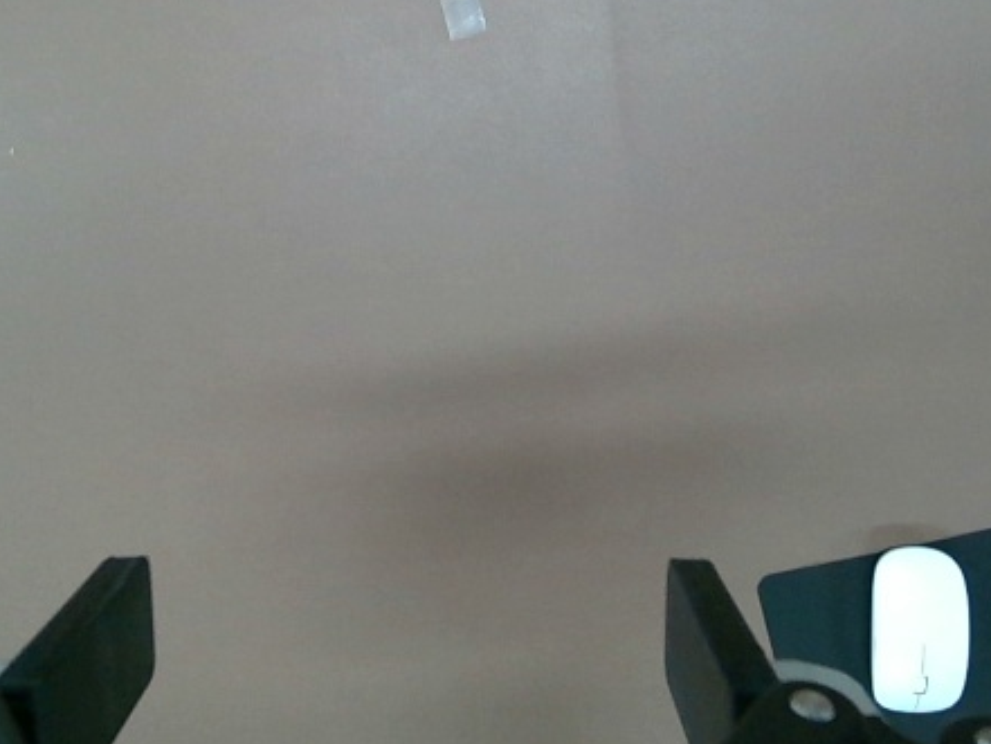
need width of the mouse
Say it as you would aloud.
fifty-nine millimetres

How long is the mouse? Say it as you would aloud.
one hundred five millimetres

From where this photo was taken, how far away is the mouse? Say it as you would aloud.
five hundred forty-four millimetres

